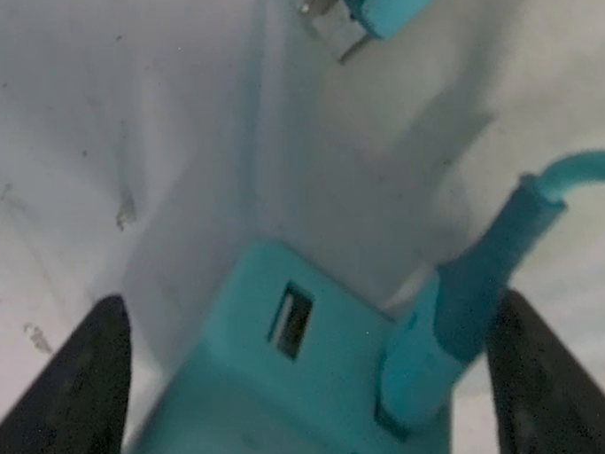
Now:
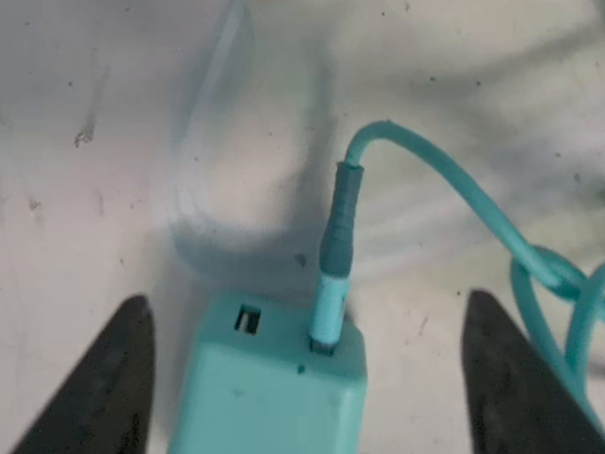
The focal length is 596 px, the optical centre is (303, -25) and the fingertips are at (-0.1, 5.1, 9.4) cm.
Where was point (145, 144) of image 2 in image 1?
[206, 215]
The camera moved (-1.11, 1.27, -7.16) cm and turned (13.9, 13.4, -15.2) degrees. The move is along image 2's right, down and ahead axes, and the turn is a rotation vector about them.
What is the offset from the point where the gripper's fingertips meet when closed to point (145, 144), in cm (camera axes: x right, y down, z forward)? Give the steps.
Same point in image 1: (206, 215)
Lens distortion: small
Without the rotation = (206, 215) rotated by (-13.9, -13.4, 15.2) degrees = (-70, 371)
Disparity in y = 371 − 144 = 227 px
Pixels from centre = 371 − (-25) = 396 px
Depth = (focal length × move down − pixels from centre × move ahead) ÷ disparity = (596 × 1.27 − 396 × (-7.16)) ÷ 227 = (756.92 − (-2835.36)) ÷ 227 = 3592.28 ÷ 227 = 15.8 cm
Right of the camera ≈ -4.2 cm
Down from the camera ≈ 4.2 cm
From the fingertips = (right, down, depth) − fingertips = (-4.2, 4.2, 15.8) − (-0.1, 5.1, 9.4) = (-4.1, -0.9, 6.4) cm
Would the fingertips close on that exact spot? no
